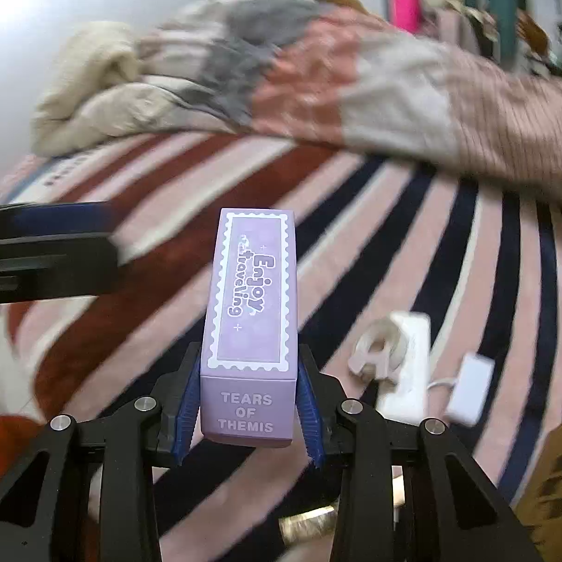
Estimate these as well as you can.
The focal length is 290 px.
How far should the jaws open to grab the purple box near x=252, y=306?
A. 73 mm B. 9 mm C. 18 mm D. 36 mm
D
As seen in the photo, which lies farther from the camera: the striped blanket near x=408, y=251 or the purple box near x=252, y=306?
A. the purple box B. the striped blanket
B
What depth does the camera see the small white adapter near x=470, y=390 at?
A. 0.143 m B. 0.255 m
A
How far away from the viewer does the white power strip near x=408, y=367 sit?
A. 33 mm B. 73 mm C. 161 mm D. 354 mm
C
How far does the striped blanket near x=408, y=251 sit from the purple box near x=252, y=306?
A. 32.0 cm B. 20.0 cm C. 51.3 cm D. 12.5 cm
B
